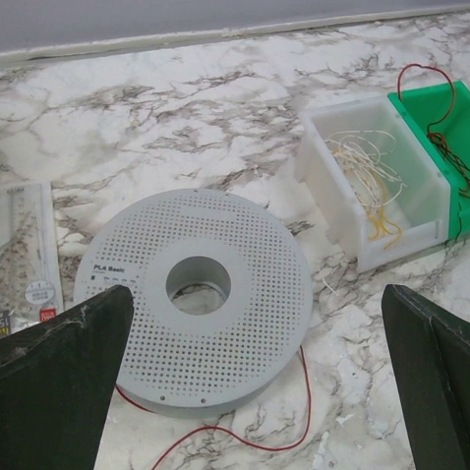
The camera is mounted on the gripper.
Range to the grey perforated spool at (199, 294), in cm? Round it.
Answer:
43 centimeters
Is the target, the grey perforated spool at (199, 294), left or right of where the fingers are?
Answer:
left
